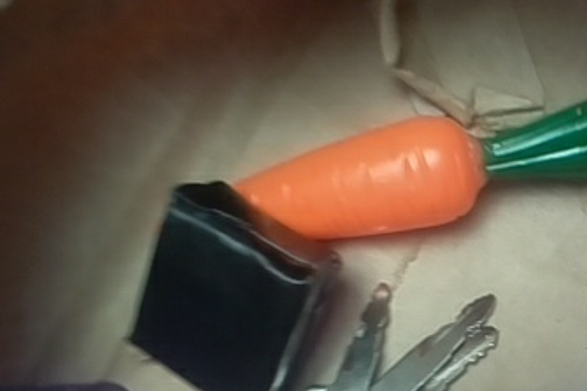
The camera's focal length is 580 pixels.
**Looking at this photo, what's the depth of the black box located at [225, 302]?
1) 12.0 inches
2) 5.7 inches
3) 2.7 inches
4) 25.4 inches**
2

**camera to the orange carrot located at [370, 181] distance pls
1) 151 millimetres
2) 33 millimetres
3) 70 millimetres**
1

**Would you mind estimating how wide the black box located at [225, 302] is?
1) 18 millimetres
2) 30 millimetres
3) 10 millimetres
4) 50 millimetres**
4

